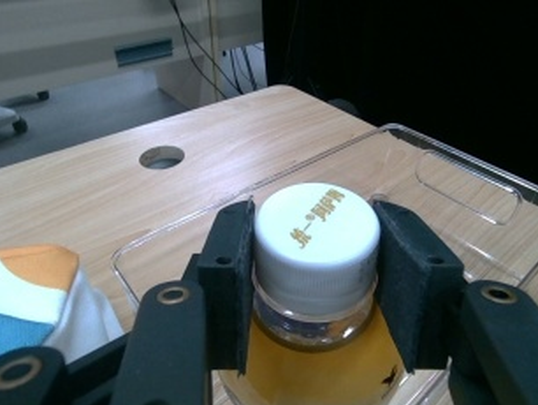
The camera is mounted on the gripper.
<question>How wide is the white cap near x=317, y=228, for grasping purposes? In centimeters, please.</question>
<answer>2.6 centimeters</answer>
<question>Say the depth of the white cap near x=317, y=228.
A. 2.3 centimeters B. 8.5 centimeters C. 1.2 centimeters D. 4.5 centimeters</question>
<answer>B</answer>
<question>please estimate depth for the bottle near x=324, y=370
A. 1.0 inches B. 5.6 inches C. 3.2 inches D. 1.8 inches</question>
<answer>C</answer>
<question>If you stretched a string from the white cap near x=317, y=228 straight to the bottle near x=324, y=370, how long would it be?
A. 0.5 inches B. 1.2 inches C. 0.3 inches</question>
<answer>B</answer>
